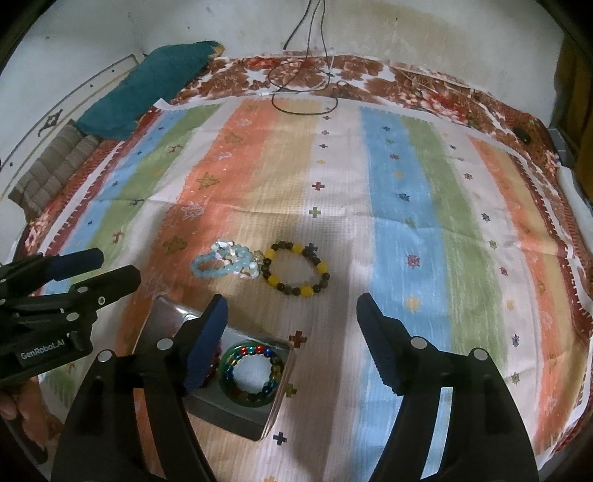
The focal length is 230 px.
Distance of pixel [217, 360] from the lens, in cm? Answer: Close to 21.5 cm.
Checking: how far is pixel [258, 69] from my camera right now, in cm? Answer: I'd say 64.5 cm.
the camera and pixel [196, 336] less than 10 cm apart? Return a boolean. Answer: true
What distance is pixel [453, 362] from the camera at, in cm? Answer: Roughly 6.2 cm from the viewpoint.
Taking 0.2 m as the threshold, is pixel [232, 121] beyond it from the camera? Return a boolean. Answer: true
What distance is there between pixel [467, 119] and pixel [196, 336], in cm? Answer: My estimate is 87.9 cm.
